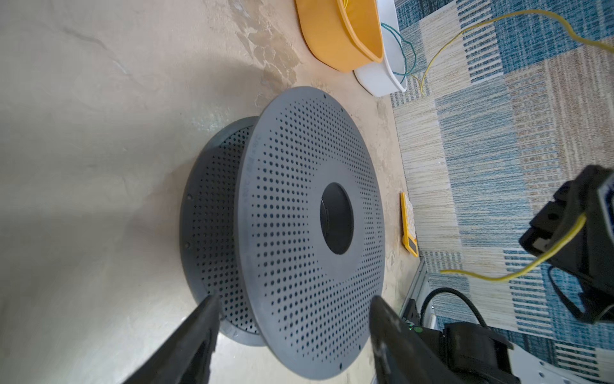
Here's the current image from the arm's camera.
Query: In the photo, compared with the yellow tub at <342, 32>, is the black perforated spool at <208, 207> down or up? Answer in JSON.
Result: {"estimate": "down"}
Query: To get the black perforated spool at <208, 207> over to the yellow tub at <342, 32>, would it have to go right or left in the image? Answer in JSON.
Result: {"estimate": "right"}
Query: Which is true of the yellow tub at <342, 32> compared with the black perforated spool at <208, 207>: it is farther from the camera, or it is closer to the camera? Answer in JSON.
Result: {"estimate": "farther"}
